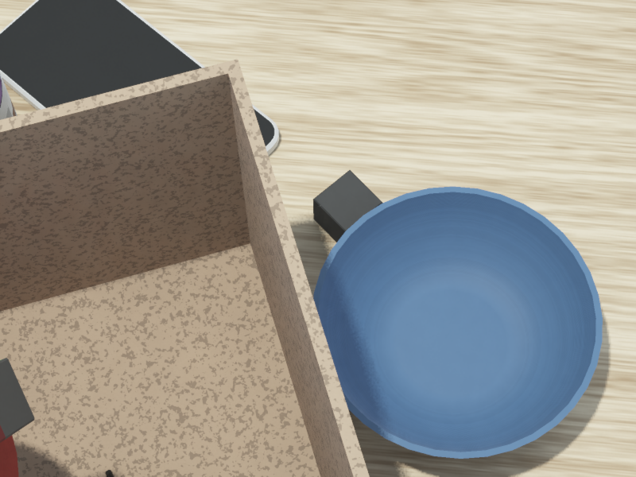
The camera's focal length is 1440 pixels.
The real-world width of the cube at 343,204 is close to 31 mm.
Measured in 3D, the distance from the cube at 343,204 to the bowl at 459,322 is 81 mm.
